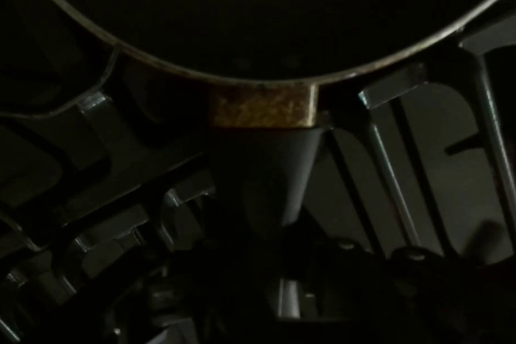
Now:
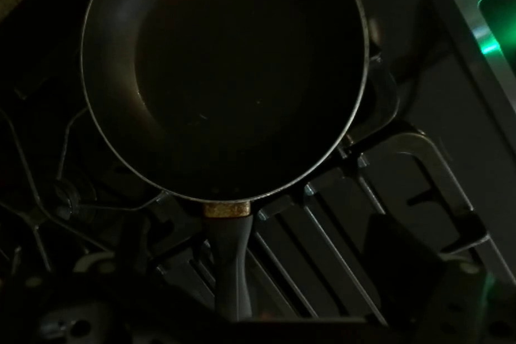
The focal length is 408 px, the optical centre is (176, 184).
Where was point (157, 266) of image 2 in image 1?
[76, 238]
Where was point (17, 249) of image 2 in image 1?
out of view
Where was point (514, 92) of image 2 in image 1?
out of view
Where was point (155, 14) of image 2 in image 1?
out of view
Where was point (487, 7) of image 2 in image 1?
out of view
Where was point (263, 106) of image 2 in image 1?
out of view
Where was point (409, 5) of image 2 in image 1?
out of view
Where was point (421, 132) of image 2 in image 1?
out of view
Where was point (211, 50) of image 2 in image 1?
out of view
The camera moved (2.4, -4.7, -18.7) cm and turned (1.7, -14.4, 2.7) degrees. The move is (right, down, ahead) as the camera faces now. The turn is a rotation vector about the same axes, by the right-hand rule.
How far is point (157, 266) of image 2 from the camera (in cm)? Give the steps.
In image 1: (76, 238)
Lens distortion: small
Without the rotation = (76, 238) rotated by (-1.7, 14.4, -2.7) degrees = (183, 251)
Shift in x = 183 - 157 = 26 px
Pixels from centre = 183 - 176 = 7 px
Depth = (focal length * move right - pixels from centre * move ahead) / shift = (408 * 2.4 - 7 * (-18.7)) / 26 = (979.2 - (-130.9)) / 26 = 1110.1 / 26 = 42.7 cm
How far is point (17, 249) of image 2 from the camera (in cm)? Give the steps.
In image 1: out of view, so can't triangulate
Depth by eye: about 44.3 cm
